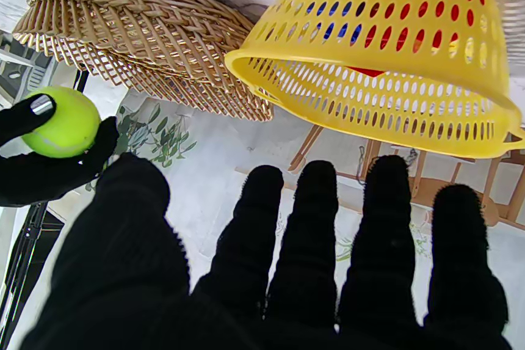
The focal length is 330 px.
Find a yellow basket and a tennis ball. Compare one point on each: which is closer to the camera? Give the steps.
Yellow basket: pixel (373, 52), depth ≈ 14.0 cm
Tennis ball: pixel (61, 140), depth ≈ 27.6 cm
Comparison: 14.0 < 27.6
Closer to the camera: yellow basket
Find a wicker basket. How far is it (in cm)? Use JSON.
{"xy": [142, 31], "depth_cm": 25.0}
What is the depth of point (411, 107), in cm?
27.4
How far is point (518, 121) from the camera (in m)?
0.147
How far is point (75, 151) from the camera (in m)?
0.292
